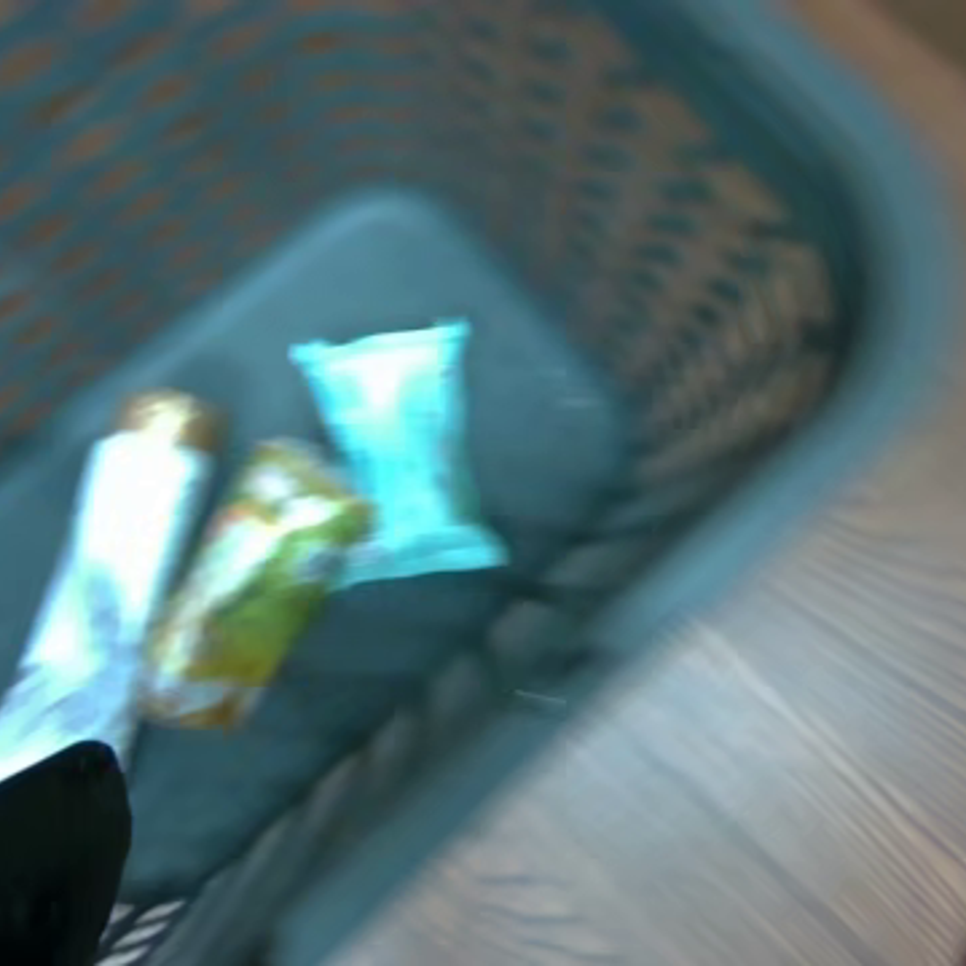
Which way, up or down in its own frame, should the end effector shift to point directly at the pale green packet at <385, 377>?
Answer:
Down
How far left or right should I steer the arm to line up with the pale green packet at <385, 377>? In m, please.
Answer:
Left 0.093 m
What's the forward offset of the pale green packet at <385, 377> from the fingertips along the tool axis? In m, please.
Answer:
Around 0.345 m
